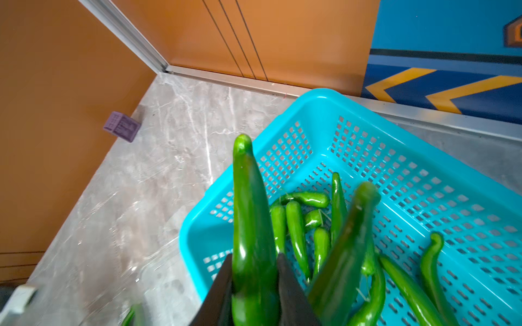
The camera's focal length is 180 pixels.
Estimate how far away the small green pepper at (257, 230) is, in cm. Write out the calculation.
True size ≈ 1.7 cm
Edges: (233, 230), (272, 230)
Size in the image = 272 − 233 = 39 px
Distance = focal length × true size / size in the image = 180 × 1.7 / 39 = 7.8 cm
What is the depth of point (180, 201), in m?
0.382
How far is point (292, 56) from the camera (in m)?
0.334
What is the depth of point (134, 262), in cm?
37.4
